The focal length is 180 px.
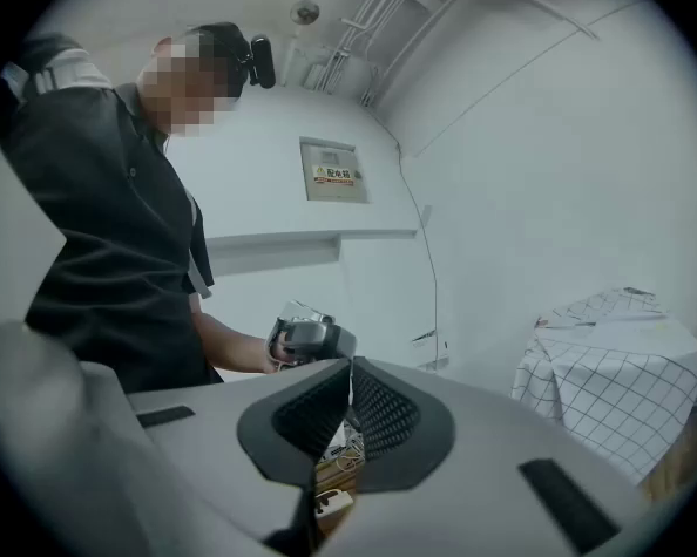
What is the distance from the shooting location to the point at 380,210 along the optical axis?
1.215 meters

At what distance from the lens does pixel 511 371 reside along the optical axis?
2.648ft

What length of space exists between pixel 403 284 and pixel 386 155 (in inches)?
45.55

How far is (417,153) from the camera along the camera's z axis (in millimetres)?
1280

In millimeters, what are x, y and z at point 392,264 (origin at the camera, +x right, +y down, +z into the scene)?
(311, -99, 1224)

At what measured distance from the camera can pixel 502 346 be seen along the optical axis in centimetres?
86.7

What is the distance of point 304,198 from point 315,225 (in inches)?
7.49

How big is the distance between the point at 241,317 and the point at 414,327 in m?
1.116

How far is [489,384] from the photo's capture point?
91.4 cm

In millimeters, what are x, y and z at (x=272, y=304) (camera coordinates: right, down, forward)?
(-431, 148, 969)

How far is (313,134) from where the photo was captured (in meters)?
1.119

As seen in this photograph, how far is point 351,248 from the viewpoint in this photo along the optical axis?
3.699 feet

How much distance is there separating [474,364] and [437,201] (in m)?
1.248

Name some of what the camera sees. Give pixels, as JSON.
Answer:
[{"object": "cloth", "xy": [620, 369]}]

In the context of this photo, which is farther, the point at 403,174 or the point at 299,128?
the point at 403,174

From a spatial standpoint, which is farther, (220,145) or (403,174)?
(403,174)

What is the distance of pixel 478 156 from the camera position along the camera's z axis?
0.864 m

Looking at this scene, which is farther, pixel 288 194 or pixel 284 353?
pixel 288 194
